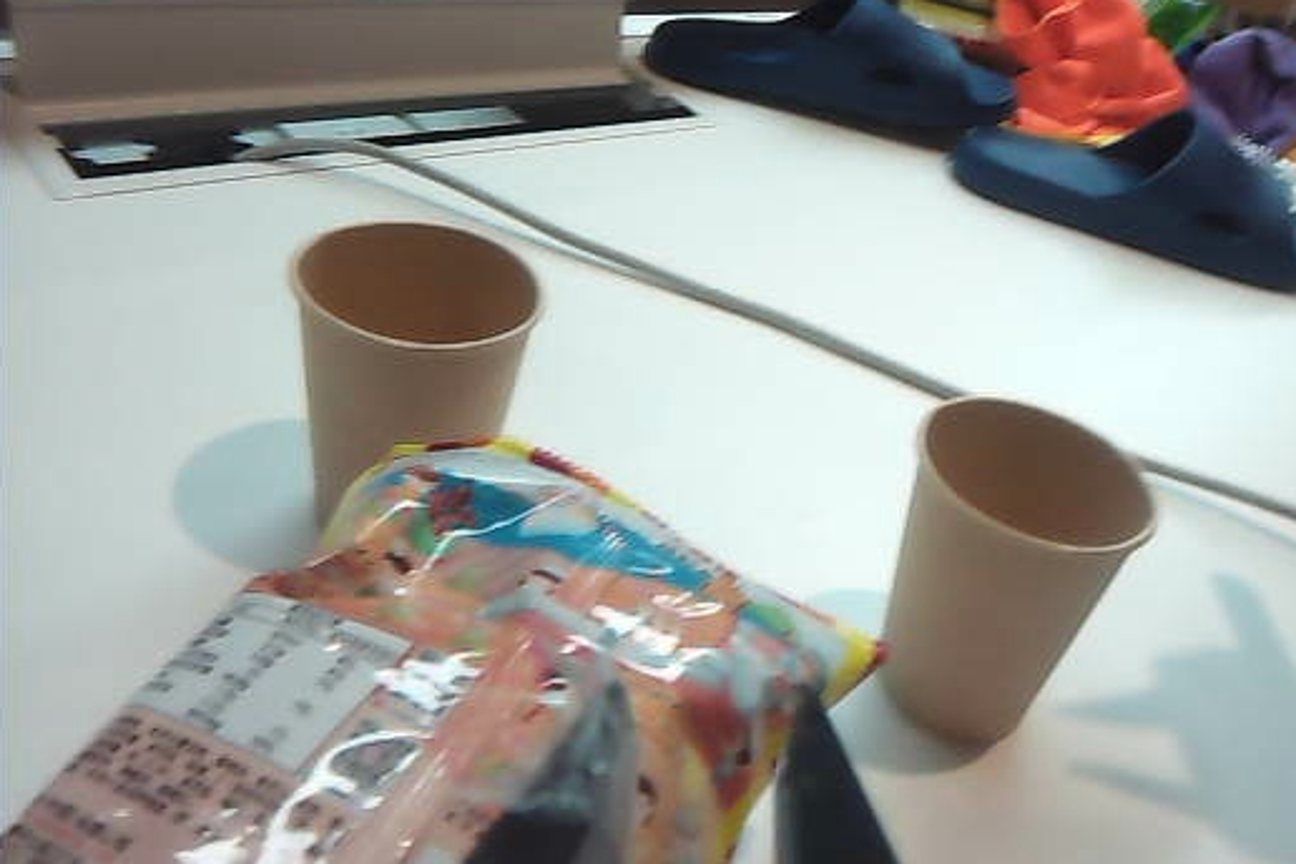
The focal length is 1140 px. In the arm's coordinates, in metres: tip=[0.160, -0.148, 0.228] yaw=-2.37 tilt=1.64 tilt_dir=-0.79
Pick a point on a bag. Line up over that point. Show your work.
Bag: pixel (418, 666)
Spot straight below the gripper: below the picture
Error right in the picture ≈ -0.049 m
Error up in the picture ≈ 0.093 m
Picture right, in the arm's axes = (cos(yaw), sin(yaw)) = (cos(-2.37), sin(-2.37)) = (-0.717, -0.697)
Picture up, in the arm's axes = (-sin(yaw), cos(yaw)) = (0.697, -0.717)
Move = error right × picture right + error up × picture up = -0.049 × (-0.717, -0.697) + 0.093 × (0.697, -0.717) = (0.100, -0.033) m
Target = tip + move = (0.160, -0.148) + (0.100, -0.033) = (0.260, -0.181) m
Length of the move = √(0.100² + (-0.033)²) = 0.105 m
Lined up before the move (within 0.02 m)? 0.105 ≥ 0.02, so no
